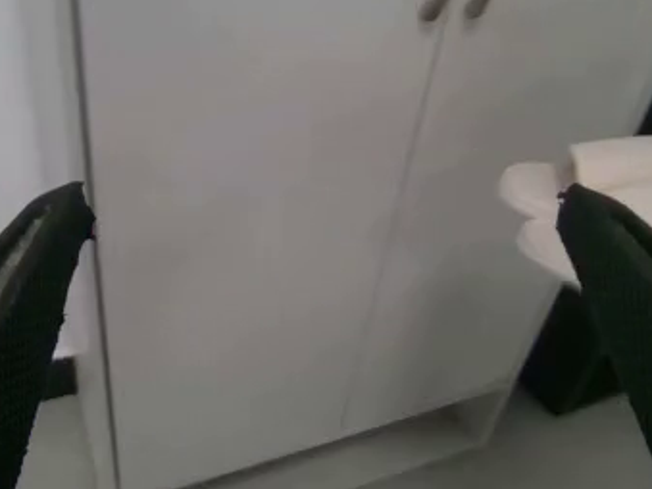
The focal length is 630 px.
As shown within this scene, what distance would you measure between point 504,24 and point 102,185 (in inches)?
10.53

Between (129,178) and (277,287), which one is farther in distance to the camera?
(277,287)

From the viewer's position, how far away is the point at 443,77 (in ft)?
1.312

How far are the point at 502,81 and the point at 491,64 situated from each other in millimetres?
21

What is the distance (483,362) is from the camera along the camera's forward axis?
667mm

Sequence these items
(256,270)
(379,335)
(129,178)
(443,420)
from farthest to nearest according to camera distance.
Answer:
(443,420), (379,335), (256,270), (129,178)

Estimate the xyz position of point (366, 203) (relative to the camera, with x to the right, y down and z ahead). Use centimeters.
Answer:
(2.7, -2.9, 43.4)

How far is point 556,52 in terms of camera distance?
44.5cm

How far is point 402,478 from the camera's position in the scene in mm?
692

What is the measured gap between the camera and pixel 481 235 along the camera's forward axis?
0.530 m

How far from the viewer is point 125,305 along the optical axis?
1.234 ft

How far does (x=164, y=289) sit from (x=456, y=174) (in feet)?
0.741

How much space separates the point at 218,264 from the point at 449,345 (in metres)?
0.306

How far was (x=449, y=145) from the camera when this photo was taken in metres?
0.441

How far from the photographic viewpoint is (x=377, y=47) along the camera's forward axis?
1.179 feet

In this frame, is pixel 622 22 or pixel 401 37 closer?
pixel 401 37

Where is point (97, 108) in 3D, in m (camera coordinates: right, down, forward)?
(-0.110, -0.065, 0.290)

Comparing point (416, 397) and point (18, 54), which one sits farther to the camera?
point (416, 397)

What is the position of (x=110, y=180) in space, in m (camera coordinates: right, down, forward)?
(-0.113, -0.034, 0.318)

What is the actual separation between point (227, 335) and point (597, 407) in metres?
0.577

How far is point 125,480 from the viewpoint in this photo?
0.493 meters

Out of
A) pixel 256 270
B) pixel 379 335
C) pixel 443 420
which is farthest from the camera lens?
pixel 443 420

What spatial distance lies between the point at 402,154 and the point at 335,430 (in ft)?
1.034
